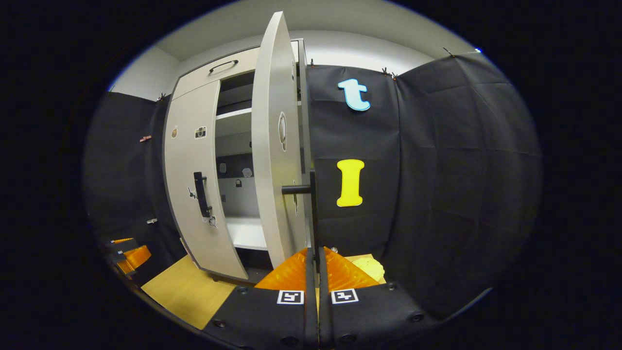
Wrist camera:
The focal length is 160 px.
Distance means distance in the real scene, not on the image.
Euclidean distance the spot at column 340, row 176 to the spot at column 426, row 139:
57.1cm
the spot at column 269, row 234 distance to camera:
12.6cm
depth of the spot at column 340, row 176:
82.2cm
